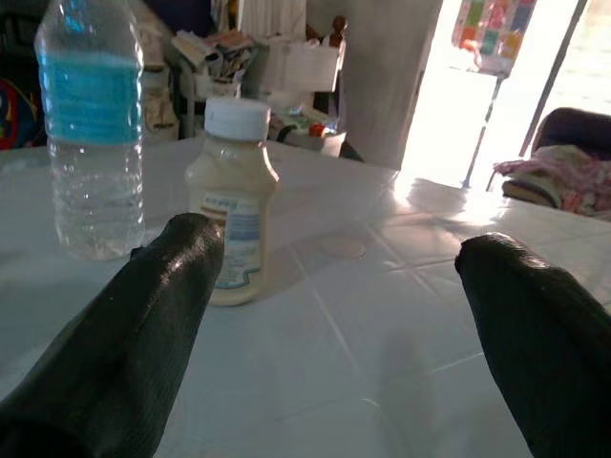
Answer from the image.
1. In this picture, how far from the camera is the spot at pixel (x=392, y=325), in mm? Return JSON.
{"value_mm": 277}
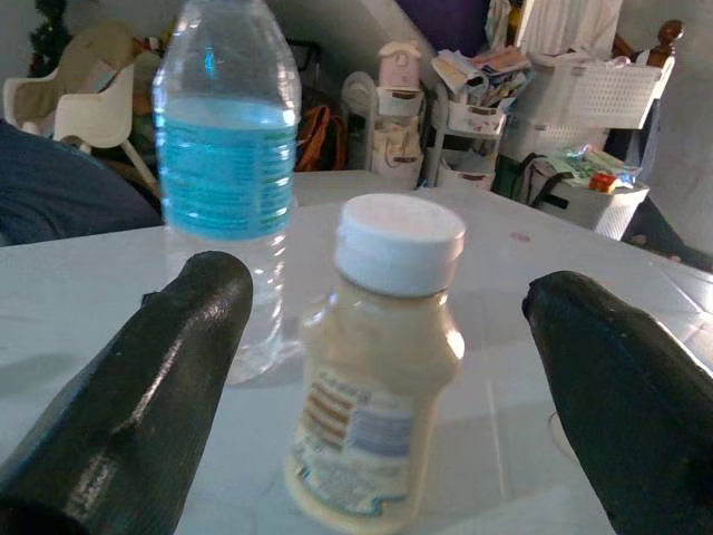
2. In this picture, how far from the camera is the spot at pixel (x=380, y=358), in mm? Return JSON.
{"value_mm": 143}
